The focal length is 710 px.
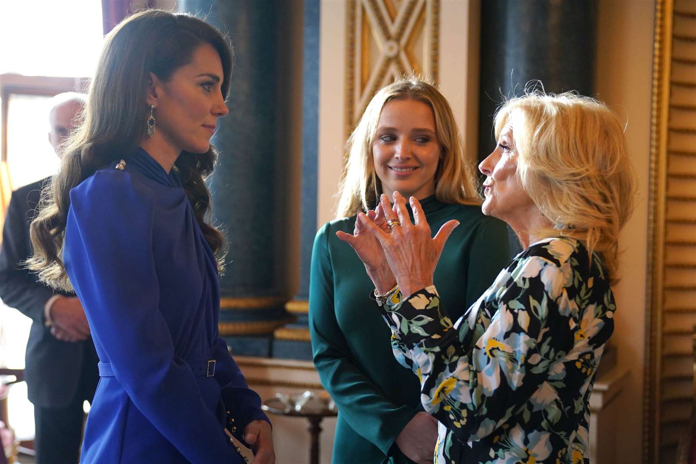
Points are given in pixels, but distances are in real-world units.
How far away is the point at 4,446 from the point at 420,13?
2.80m

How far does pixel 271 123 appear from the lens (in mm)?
4043

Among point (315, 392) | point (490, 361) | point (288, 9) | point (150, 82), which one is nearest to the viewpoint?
point (490, 361)

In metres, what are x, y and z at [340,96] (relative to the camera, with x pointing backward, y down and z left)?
(-3.79, -0.73, 0.04)

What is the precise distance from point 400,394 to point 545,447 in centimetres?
57

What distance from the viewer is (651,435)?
3.75 m

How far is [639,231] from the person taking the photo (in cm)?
379

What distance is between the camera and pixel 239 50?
156 inches

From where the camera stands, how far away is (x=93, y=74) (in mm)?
1491

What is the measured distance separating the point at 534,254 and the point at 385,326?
66 cm

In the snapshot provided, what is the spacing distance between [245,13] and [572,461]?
3.26 metres

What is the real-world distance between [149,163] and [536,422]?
3.00ft

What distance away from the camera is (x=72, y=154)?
4.78ft

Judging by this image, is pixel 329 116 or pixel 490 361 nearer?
pixel 490 361

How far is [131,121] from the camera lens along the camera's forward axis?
1.44 meters

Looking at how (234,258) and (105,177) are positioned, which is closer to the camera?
(105,177)

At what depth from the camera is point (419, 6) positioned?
12.0ft

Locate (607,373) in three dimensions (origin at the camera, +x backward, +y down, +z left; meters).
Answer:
(-3.57, 0.72, -1.31)

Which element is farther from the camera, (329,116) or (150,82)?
(329,116)

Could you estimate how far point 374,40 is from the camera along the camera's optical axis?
378cm

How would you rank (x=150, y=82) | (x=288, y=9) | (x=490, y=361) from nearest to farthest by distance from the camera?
(x=490, y=361)
(x=150, y=82)
(x=288, y=9)

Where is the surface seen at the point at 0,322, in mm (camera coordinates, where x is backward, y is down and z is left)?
(-4652, 595, 2295)

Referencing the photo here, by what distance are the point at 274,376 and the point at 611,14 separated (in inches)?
106
